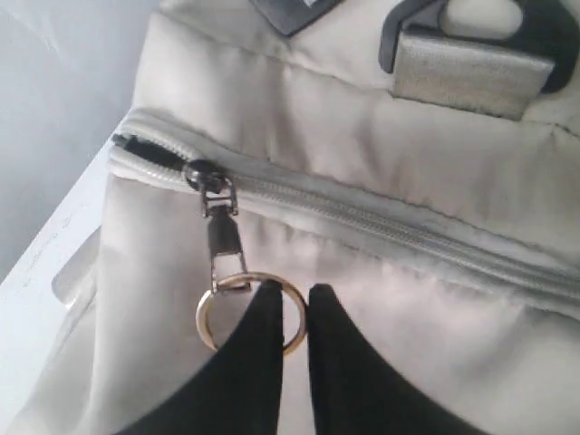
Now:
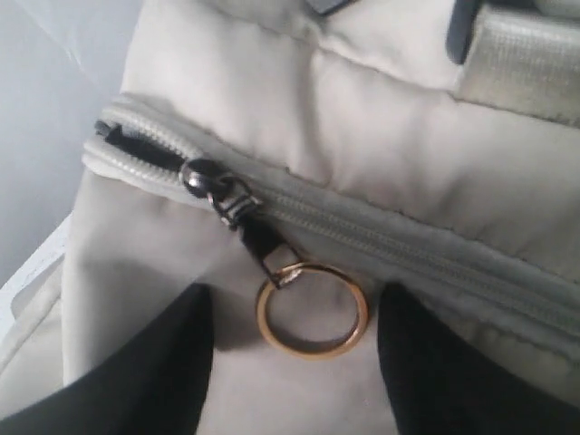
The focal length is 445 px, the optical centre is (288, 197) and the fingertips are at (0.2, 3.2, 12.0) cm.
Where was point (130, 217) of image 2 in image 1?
[145, 210]
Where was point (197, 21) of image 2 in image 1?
[190, 47]
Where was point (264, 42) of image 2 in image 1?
[244, 61]
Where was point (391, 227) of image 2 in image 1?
[356, 200]
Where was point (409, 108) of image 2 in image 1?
[359, 105]
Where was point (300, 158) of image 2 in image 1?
[278, 150]
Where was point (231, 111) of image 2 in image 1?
[221, 117]
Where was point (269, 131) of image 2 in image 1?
[252, 130]
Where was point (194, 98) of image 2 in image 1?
[190, 108]
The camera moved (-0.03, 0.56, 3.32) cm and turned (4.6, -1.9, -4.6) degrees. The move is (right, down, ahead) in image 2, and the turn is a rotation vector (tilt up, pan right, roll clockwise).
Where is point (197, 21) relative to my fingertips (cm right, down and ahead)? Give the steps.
In image 1: (190, 47)
Lens distortion: small
With the camera's turn undone = (190, 47) rotated by (-4.6, 1.9, 4.6) degrees = (218, 80)
Parallax in y = 80 - 21 = 59 px
Pixels from centre = 80 - 197 = -117 px
Depth = (focal length * move down - pixels from centre * move ahead) / parallax = (445 * 0.56 - (-117) * 3.32) / 59 = (249.2 - (-388.44)) / 59 = 637.64 / 59 = 10.8 cm
Right of the camera = (x - centre x) * depth / focal length = (197 - 288) * 10.8 / 445 = -2.2 cm
Down from the camera = (y - centre y) * depth / focal length = (21 - 197) * 10.8 / 445 = -4.3 cm
Offset = (right, down, depth) - fingertips = (-2.2, -4.3, 10.8) - (0.2, 3.2, 12.0) = (-2.4, -7.5, -1.2) cm
If I closed now, would that point be between the fingertips? no
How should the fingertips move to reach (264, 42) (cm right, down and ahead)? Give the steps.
In image 1: (244, 61)
Lens distortion: small
With the camera's turn undone = (244, 61) rotated by (-4.6, 1.9, 4.6) degrees = (269, 97)
Parallax in y = 97 - 42 = 55 px
Pixels from centre = 97 - 197 = -100 px
Depth = (focal length * move down - pixels from centre * move ahead) / parallax = (445 * 0.56 - (-100) * 3.32) / 55 = (249.2 - (-332)) / 55 = 581.2 / 55 = 10.6 cm
Right of the camera = (x - centre x) * depth / focal length = (264 - 288) * 10.6 / 445 = -0.6 cm
Down from the camera = (y - centre y) * depth / focal length = (42 - 197) * 10.6 / 445 = -3.7 cm
Offset = (right, down, depth) - fingertips = (-0.6, -3.7, 10.6) - (0.2, 3.2, 12.0) = (-0.8, -6.9, -1.4) cm
If I closed now, would that point be between the fingertips? no
